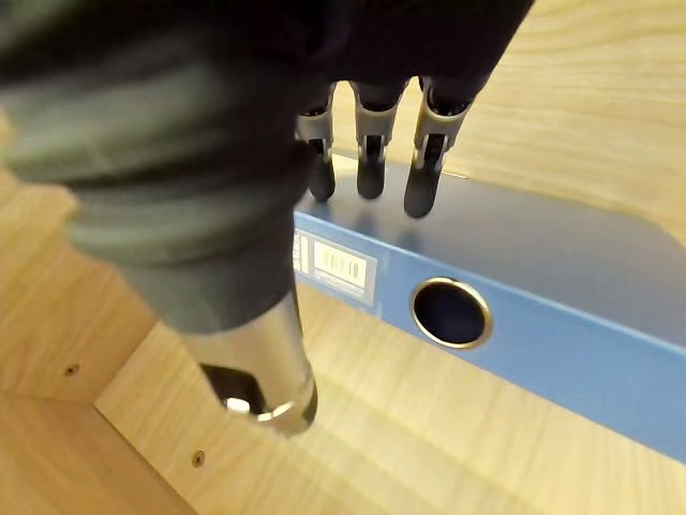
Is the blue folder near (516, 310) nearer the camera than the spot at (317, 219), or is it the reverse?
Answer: blue folder near (516, 310)
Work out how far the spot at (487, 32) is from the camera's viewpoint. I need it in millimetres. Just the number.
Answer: 65
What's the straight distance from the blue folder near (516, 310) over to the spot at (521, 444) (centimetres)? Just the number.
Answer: 19.0
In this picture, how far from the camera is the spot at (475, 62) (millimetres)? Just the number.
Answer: 69
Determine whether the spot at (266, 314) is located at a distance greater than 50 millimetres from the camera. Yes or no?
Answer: Yes.
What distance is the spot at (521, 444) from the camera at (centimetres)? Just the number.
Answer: 25.8
